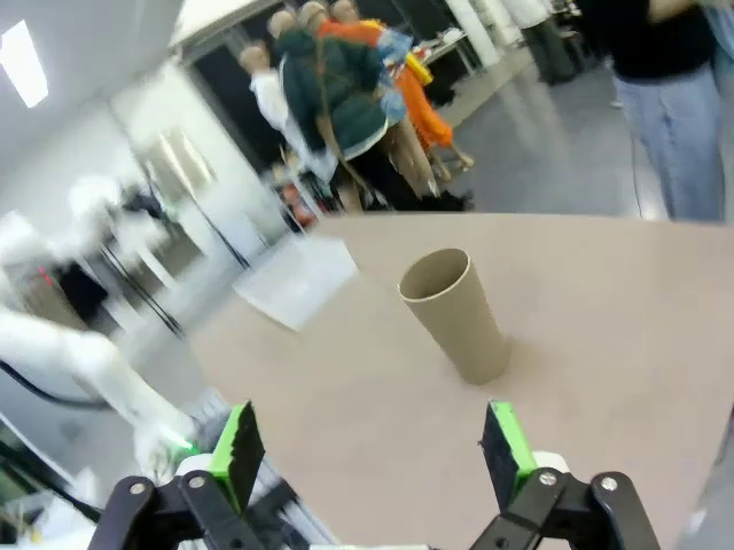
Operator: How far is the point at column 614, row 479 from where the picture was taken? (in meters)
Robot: 0.084 meters or so.
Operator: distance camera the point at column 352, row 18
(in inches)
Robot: Somewhere near 97.1 inches.
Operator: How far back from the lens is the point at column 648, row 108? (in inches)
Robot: Maybe 27.0 inches.
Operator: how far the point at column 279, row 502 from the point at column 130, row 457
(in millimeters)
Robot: That's roughly 2582 millimeters.
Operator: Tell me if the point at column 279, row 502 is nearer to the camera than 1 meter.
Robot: Yes
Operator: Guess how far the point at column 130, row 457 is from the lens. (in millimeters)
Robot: 2529 millimeters from the camera.
